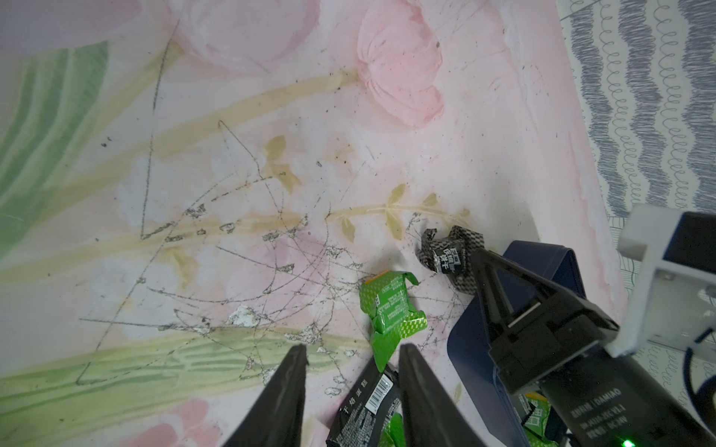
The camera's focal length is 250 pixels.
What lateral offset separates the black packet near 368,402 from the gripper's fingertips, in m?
right: 0.013 m
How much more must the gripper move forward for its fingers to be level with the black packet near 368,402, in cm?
5.5 cm
